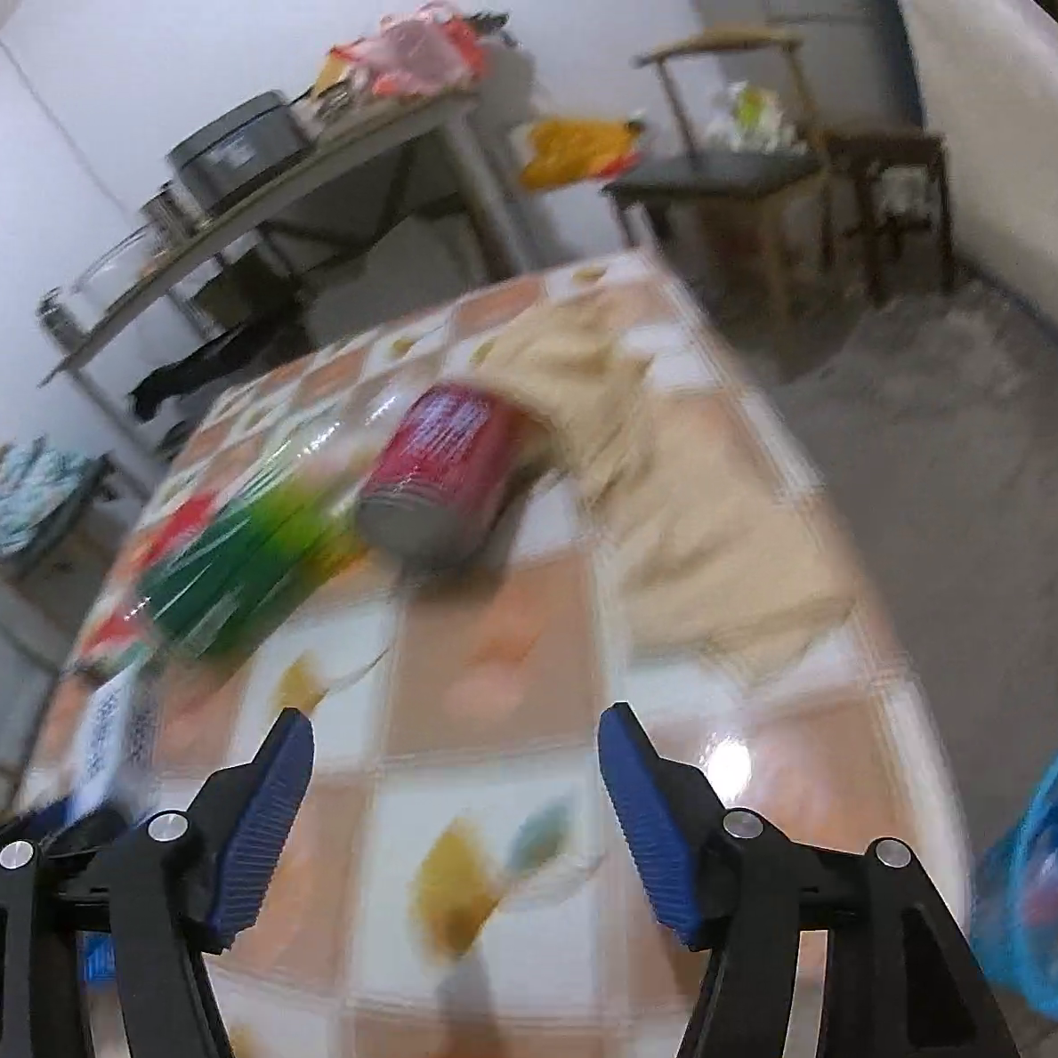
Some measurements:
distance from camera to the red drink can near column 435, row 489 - 26.3 cm
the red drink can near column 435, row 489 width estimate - 6.9 cm
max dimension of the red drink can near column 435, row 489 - 10.5 cm
